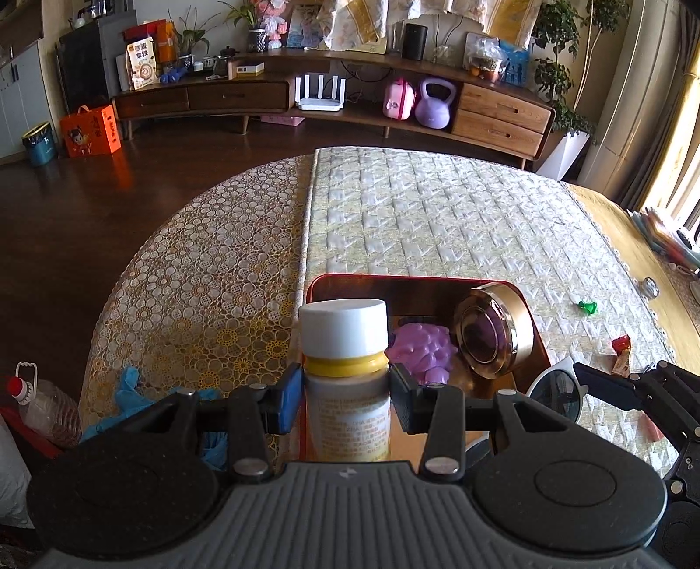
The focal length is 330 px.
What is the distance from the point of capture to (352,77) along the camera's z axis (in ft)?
5.17

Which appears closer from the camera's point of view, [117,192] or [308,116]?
[117,192]

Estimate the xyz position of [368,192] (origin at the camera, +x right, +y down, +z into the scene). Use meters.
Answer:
(0.030, -0.135, 0.435)

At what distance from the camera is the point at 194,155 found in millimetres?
1460

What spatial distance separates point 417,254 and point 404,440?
0.21 meters

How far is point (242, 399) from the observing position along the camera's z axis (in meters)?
0.09

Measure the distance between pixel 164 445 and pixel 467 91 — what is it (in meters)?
1.69

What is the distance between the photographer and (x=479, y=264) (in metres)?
0.37

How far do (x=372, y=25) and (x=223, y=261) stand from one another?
5.252 ft

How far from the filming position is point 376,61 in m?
1.30

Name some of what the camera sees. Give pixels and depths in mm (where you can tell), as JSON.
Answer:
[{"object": "gold round jar", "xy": [495, 337], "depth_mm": 223}, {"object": "purple bumpy toy", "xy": [420, 350], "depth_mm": 226}, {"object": "white-capped yellow bottle", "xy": [346, 385], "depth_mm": 122}, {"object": "metal knob", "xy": [650, 287]}, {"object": "plastic bottle", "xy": [40, 407]}, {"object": "red tin tray", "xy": [407, 280], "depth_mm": 256}]

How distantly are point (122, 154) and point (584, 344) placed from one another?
86.34 inches

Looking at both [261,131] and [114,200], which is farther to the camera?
[261,131]

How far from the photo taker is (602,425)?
0.23 metres

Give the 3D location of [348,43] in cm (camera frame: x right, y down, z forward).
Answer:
(0.8, -129.3, 134.7)

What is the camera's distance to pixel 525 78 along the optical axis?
1377 millimetres

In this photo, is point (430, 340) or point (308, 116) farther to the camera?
point (308, 116)

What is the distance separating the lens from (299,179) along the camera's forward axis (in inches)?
18.08
